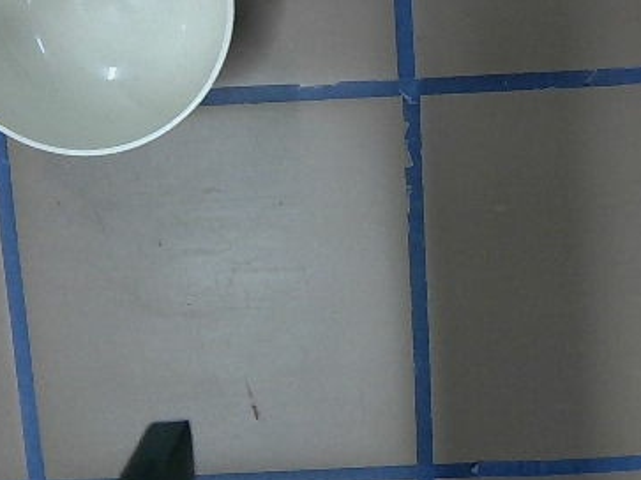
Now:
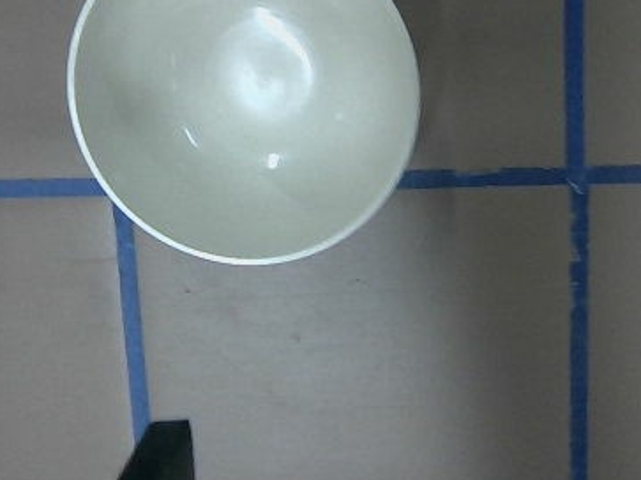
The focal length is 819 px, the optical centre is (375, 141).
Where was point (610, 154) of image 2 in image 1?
[437, 67]
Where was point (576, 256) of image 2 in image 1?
[410, 161]
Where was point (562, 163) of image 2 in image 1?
[395, 76]
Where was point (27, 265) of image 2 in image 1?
out of view
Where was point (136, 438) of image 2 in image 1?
[16, 343]
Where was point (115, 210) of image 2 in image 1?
out of view
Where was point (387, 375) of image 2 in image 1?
[244, 277]
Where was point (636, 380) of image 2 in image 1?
[473, 278]
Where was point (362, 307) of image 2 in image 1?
[219, 215]
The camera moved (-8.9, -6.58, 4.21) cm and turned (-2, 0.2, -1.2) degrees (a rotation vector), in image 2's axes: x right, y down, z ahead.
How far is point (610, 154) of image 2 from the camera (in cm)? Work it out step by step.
Same point in image 1: (437, 67)
Lens distortion: small
Without the rotation = (437, 67) rotated by (2, -0.2, 1.2) degrees = (436, 39)
Parallax in x = 436 − 610 = -174 px
Pixels from centre = 436 − 375 = 61 px
Depth = (focal length × move right − pixels from centre × move ahead) / parallax = (819 × (-8.9) − 61 × 4.21) / (-174) = (-7289.1 − 256.81) / (-174) = -7545.91 / (-174) = 43.4 cm
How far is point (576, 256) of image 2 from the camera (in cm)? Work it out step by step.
Same point in image 1: (410, 161)
Lens distortion: small
Without the rotation = (410, 161) rotated by (2, -0.2, 1.2) degrees = (407, 133)
Parallax in x = 407 − 576 = -169 px
Pixels from centre = 407 − 375 = 32 px
Depth = (focal length × move right − pixels from centre × move ahead) / parallax = (819 × (-8.9) − 32 × 4.21) / (-169) = (-7289.1 − 134.72) / (-169) = -7423.82 / (-169) = 43.9 cm
